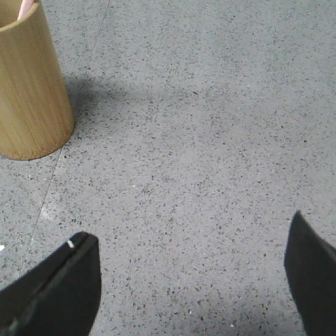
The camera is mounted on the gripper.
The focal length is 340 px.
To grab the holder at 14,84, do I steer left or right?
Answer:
Left
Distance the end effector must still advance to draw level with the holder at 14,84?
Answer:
6.0 in
